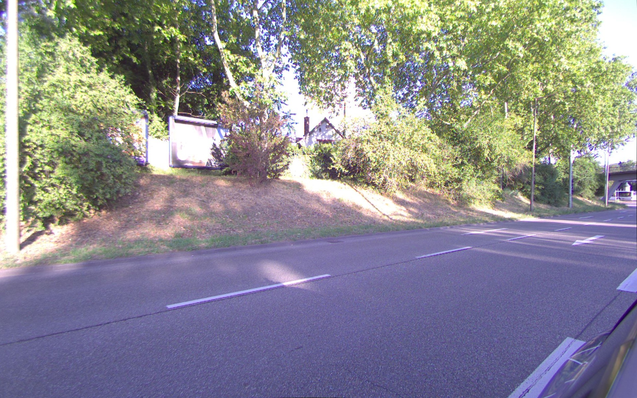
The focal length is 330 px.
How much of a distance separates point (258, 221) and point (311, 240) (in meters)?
2.87

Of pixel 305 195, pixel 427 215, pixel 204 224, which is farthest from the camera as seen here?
pixel 427 215

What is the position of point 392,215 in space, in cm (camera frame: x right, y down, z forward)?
(423, 107, 1774)

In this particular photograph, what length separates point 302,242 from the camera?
34.9ft

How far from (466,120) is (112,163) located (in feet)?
90.6

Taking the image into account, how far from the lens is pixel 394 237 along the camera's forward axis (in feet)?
39.2

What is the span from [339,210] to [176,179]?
7.77 meters

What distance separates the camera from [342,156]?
21826 millimetres

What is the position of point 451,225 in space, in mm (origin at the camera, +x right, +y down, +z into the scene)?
(7012, 1485, 16881)

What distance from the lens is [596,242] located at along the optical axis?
1089 centimetres

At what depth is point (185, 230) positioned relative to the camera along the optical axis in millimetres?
10787

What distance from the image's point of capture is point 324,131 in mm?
35216

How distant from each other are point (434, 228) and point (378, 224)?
2.94 meters

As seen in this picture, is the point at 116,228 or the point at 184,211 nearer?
the point at 116,228

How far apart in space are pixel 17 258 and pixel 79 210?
3.71m

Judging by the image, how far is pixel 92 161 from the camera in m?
8.87

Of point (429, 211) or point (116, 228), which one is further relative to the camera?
point (429, 211)

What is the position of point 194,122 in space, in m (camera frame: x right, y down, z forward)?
(-7.18, -4.21, 19.78)

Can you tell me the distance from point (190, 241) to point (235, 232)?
5.54 feet

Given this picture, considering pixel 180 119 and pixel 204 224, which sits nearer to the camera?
pixel 204 224

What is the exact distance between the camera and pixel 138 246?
826 centimetres

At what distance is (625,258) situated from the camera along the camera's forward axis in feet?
26.7

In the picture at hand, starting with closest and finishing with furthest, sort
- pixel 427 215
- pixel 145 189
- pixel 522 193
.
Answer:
pixel 145 189 < pixel 427 215 < pixel 522 193
